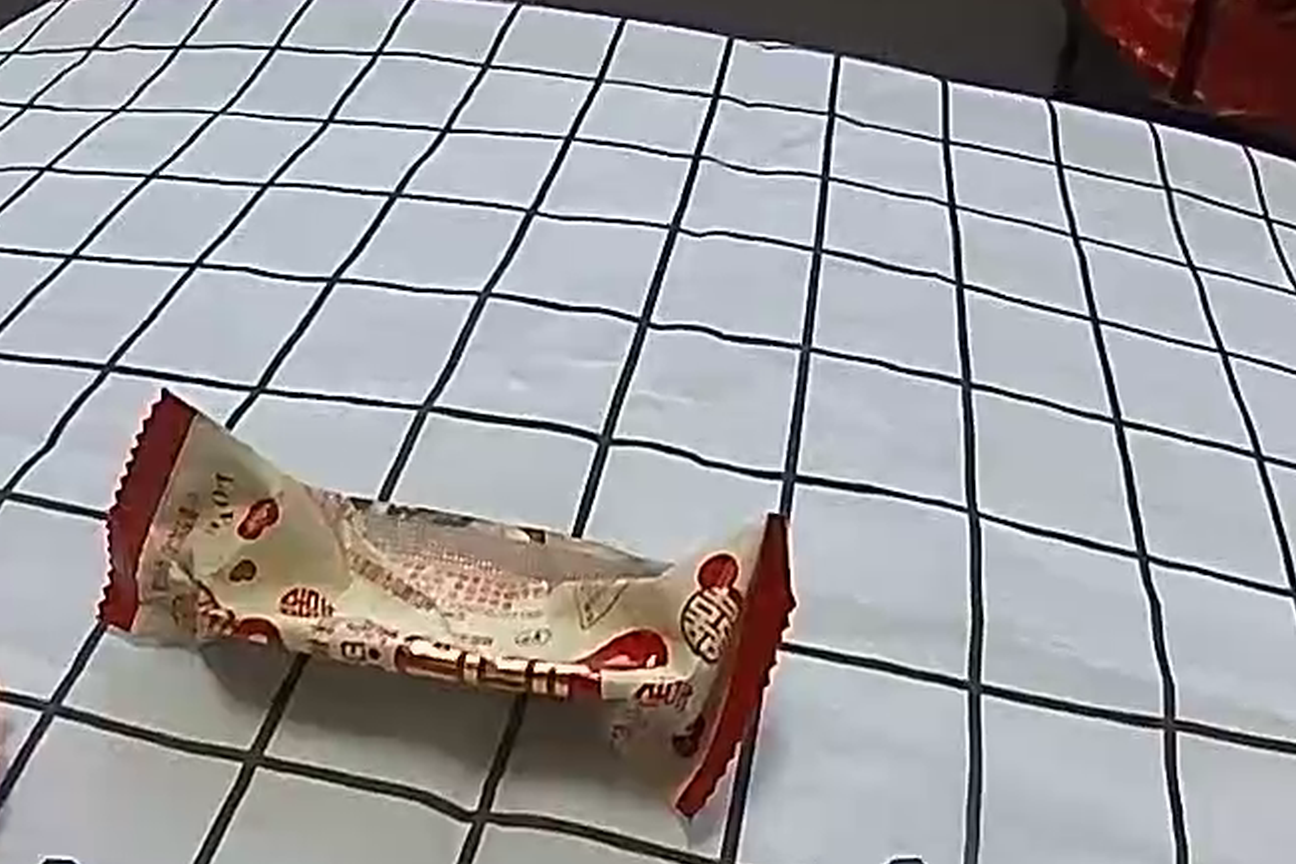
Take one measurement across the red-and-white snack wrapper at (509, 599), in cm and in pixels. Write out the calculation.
Actual span ≈ 11.0 cm
Edges: (120, 480), (770, 679)
Apparent span = sqrt((770 - 120)^2 + (679 - 480)^2) = 680 px
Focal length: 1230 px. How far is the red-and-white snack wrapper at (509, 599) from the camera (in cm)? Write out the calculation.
Distance = focal length * actual span / apparent span = 1230 * 11.0 / 680 = 19.9 cm
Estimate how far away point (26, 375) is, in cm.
27.2
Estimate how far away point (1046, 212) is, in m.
0.330
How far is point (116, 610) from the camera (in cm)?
21.2
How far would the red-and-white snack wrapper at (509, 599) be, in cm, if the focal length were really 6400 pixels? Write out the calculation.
Distance = focal length * actual span / apparent span = 6400 * 11.0 / 680 = 103.5 cm
